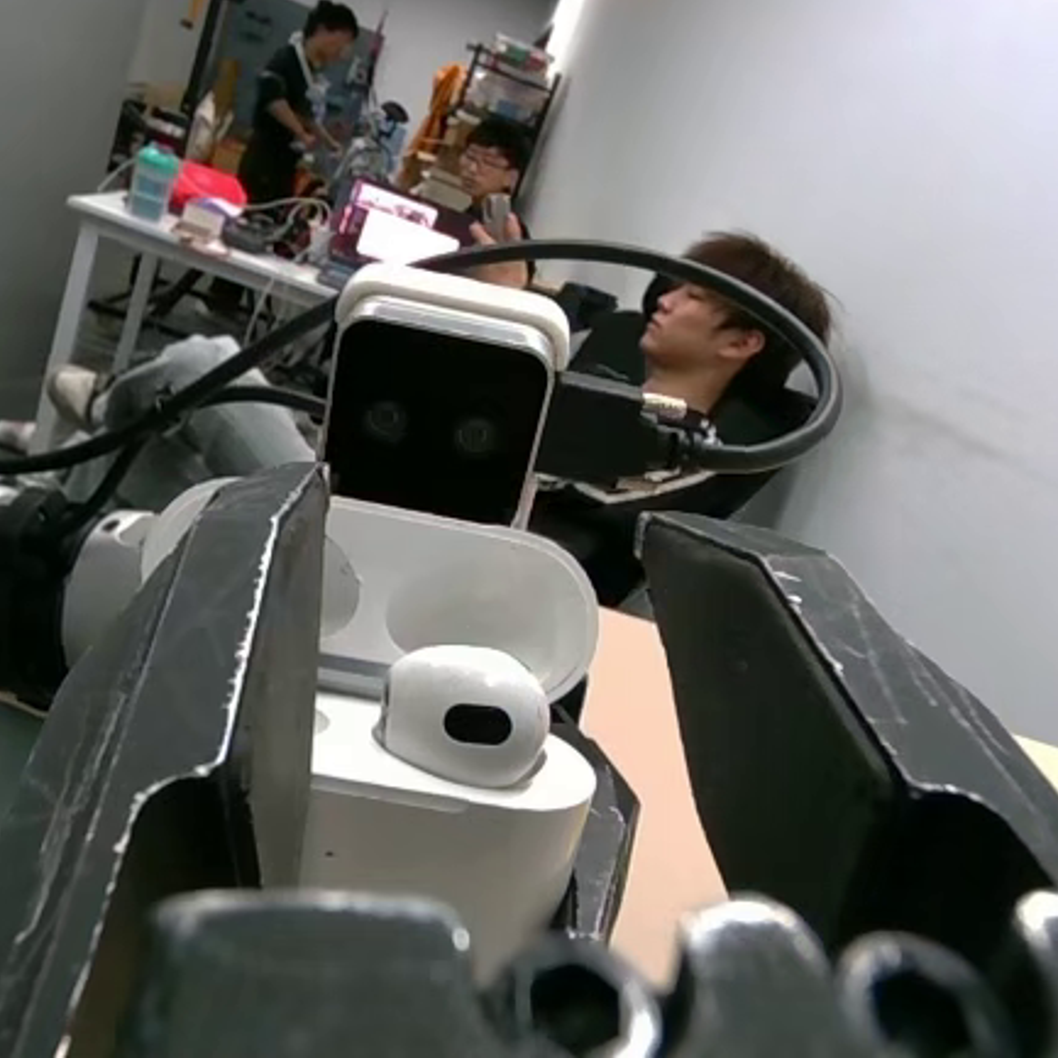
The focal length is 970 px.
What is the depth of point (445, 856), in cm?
11.2
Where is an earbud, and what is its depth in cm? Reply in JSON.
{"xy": [467, 717], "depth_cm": 11.6}
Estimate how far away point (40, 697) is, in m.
0.282
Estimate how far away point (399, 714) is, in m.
0.117
